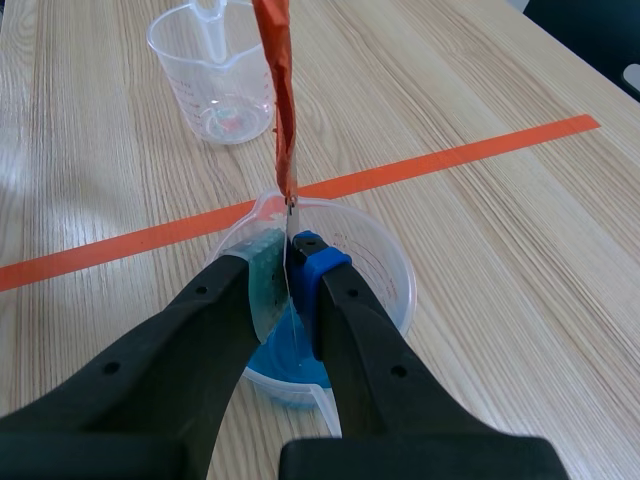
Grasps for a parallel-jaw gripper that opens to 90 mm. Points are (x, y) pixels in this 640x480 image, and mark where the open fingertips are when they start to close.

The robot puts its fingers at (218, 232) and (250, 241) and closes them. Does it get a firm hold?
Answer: Yes

